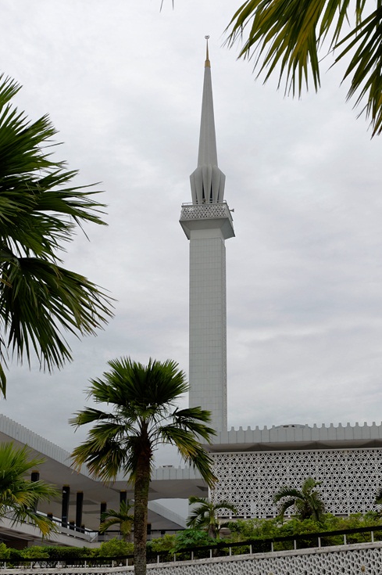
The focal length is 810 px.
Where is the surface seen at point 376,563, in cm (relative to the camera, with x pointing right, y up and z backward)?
(431, -639, -1872)

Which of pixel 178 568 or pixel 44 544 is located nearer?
pixel 178 568

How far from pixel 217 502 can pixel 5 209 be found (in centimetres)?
3205

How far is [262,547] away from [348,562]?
11.4 feet

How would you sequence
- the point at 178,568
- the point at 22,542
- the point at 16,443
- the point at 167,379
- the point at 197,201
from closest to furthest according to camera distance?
1. the point at 167,379
2. the point at 178,568
3. the point at 16,443
4. the point at 22,542
5. the point at 197,201

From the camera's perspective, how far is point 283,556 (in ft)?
69.6

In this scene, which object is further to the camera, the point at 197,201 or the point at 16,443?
the point at 197,201

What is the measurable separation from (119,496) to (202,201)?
2236 centimetres

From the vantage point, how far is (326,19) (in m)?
3.34

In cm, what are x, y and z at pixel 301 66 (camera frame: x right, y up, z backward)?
(47, 95, -344)

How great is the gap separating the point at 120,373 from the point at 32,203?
13.1 metres

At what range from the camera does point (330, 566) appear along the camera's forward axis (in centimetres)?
1993

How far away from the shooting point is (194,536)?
27063 millimetres

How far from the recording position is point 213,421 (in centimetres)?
4993

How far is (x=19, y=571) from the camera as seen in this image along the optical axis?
2788 centimetres

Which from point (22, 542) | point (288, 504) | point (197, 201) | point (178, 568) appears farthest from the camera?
point (197, 201)

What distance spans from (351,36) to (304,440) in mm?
34299

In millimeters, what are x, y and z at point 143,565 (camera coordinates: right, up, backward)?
(-1094, -6381, -18733)

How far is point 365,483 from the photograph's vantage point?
35984 mm

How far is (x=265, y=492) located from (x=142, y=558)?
18561 mm

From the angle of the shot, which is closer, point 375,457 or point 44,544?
point 375,457

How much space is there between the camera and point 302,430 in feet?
120

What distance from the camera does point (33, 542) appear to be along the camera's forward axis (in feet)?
162
